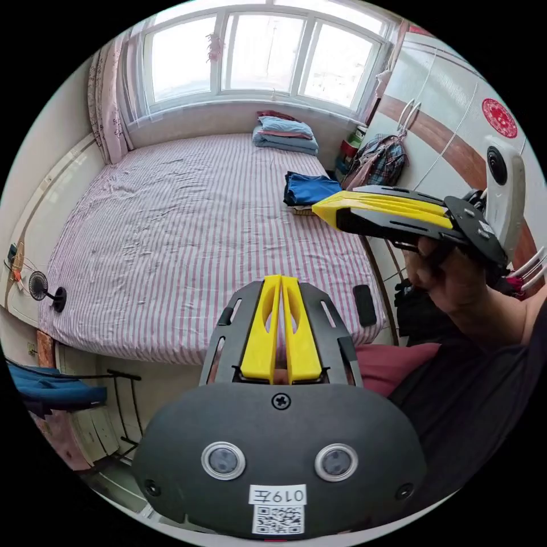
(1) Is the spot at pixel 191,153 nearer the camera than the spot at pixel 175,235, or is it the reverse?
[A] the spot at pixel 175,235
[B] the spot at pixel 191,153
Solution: A
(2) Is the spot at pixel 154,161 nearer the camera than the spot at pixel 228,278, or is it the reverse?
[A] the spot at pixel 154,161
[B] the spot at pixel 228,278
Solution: B
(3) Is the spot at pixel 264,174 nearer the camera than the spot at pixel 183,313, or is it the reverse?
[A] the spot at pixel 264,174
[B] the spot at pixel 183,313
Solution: B
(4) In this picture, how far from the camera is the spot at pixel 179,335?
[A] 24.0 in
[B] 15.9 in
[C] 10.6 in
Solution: A
